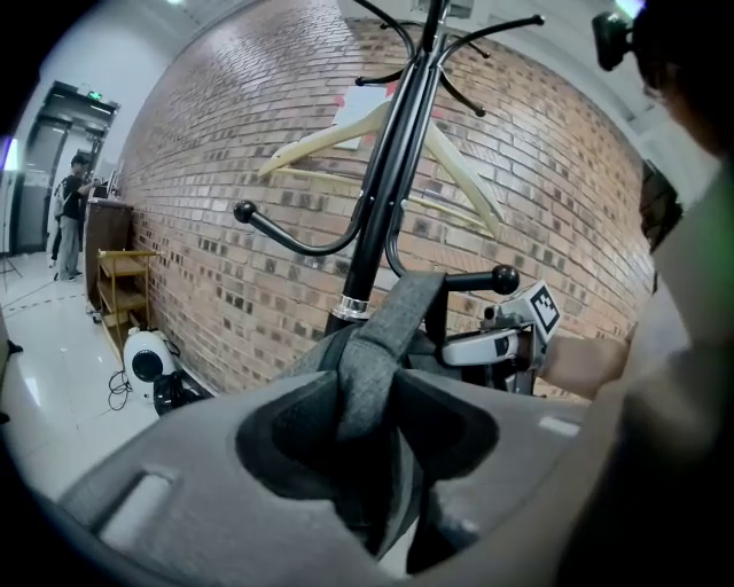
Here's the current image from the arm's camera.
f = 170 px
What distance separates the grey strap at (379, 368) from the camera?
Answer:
It's roughly 96 millimetres from the lens.
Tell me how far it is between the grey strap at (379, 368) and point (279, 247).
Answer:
Close to 573 millimetres.
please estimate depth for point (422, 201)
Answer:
Depth: 272 millimetres.
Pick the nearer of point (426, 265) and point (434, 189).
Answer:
That would be point (434, 189).
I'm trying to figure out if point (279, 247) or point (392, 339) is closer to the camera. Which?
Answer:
I'd say point (392, 339).
